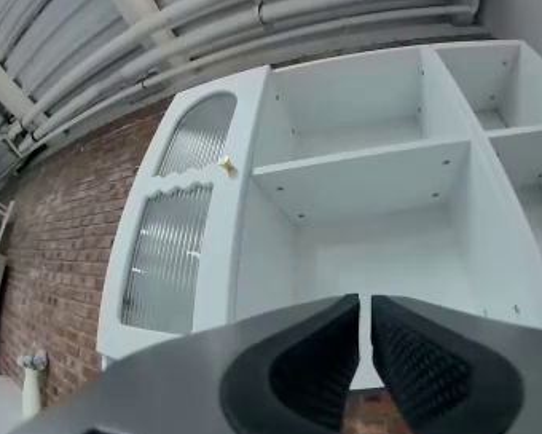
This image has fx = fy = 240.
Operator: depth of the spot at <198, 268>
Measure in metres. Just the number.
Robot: 0.390
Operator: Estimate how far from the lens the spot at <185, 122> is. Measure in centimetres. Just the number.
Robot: 60.3
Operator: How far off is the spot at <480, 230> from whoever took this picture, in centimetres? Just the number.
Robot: 31.0
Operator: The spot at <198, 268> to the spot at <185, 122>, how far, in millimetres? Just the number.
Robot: 390
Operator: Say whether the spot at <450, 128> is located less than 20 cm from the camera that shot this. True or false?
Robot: False.
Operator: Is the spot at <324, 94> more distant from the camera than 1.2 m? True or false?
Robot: False.
